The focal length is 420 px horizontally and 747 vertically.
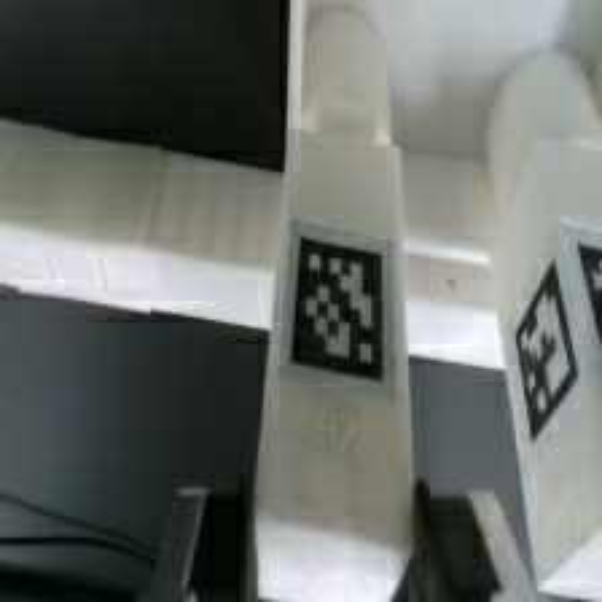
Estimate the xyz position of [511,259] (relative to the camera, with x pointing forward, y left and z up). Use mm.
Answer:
(133, -64, 6)

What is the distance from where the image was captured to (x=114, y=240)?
0.152 metres

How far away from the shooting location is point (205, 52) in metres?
0.145

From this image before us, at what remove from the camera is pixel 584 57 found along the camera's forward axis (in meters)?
0.136

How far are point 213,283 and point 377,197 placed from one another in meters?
0.081

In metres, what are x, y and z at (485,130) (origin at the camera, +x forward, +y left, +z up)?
(0.151, -0.064, 0.033)

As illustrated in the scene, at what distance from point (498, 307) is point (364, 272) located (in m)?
0.073

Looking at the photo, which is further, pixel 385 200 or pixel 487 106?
pixel 487 106

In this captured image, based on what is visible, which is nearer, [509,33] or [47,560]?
[509,33]

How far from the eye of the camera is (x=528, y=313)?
0.404ft

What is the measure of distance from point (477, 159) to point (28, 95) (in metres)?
0.168

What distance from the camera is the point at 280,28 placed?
14.1cm

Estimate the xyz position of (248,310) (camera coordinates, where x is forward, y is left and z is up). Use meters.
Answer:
(0.162, 0.022, -0.003)

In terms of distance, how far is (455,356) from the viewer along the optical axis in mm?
161

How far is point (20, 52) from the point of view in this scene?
150 mm

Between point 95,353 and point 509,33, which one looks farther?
point 95,353

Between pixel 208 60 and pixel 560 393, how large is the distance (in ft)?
0.397

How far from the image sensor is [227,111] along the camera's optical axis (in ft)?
0.512

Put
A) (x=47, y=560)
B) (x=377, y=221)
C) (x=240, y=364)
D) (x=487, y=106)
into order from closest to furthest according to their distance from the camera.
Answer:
(x=377, y=221), (x=487, y=106), (x=240, y=364), (x=47, y=560)

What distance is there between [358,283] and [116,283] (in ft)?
0.359

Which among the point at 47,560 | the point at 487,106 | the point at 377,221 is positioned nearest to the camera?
the point at 377,221

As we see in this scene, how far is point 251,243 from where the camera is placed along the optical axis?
156 millimetres

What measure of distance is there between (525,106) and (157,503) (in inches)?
11.74
